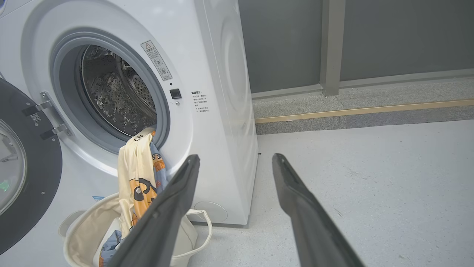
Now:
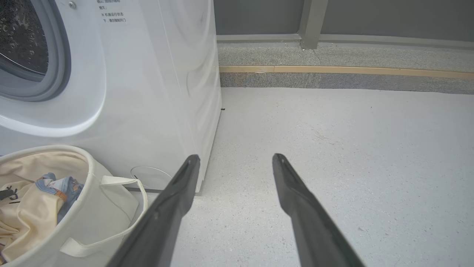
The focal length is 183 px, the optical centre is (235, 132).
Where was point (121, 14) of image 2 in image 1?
[207, 107]
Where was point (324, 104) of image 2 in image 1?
[353, 143]
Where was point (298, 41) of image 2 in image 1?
[320, 90]
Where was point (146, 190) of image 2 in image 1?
[203, 223]
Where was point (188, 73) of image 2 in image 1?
[237, 130]
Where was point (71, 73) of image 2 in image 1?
[167, 136]
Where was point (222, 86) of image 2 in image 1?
[257, 134]
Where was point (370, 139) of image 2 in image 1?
[404, 172]
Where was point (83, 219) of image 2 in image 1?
hidden
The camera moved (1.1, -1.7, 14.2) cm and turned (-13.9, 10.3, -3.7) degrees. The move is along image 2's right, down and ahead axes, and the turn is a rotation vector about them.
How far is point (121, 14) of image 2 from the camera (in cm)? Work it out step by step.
In image 1: (207, 107)
Lens distortion: small
With the camera's turn undone = (207, 107) rotated by (13.9, -10.3, 3.7) degrees = (172, 54)
Disparity in x = 172 - 121 = 51 px
Pixels from centre = 172 - 235 = -63 px
Depth = (focal length × move right - pixels from centre × move ahead) / disparity = (183 × 1.1 - (-63) × 14.2) / 51 = (201.3 - (-894.6)) / 51 = 1095.9 / 51 = 21.5 cm
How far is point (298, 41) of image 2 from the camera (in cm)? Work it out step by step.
In image 1: (320, 90)
Lens distortion: small
With the camera's turn undone = (320, 90) rotated by (13.9, -10.3, 3.7) degrees = (292, 49)
Disparity in y = 49 - 41 = 8 px, too small to triangulate
Depth by eye ≈ 101.1 cm
